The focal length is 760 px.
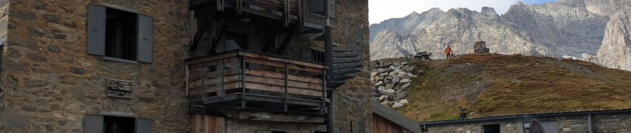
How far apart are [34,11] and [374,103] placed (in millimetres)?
12629

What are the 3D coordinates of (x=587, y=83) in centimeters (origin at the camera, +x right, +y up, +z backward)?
(2095, -127, -5765)

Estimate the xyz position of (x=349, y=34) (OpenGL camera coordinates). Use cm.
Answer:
(107, 101, -2414)

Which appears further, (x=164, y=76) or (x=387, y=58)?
(x=387, y=58)

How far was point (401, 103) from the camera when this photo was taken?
196 ft

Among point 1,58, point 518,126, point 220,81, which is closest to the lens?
point 1,58

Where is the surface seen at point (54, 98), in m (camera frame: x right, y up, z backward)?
(-5.57, -0.67, -16.42)

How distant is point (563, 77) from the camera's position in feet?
201

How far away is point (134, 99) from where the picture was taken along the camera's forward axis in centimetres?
1798

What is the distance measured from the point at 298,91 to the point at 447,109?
122ft

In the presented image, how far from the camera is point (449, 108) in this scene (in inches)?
2190

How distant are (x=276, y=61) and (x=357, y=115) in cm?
546

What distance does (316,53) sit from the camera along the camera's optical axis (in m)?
23.2

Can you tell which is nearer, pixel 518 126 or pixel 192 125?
pixel 192 125

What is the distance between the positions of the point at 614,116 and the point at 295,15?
23266 mm

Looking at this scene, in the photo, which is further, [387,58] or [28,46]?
[387,58]

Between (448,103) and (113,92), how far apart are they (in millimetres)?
42541

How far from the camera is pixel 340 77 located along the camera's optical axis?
22507mm

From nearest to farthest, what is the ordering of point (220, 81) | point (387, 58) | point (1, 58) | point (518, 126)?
1. point (1, 58)
2. point (220, 81)
3. point (518, 126)
4. point (387, 58)

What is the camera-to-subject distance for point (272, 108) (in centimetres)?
2033

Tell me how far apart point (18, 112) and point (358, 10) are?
12.1 m

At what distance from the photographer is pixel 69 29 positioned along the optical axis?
17.0 metres

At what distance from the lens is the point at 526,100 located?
5232 centimetres
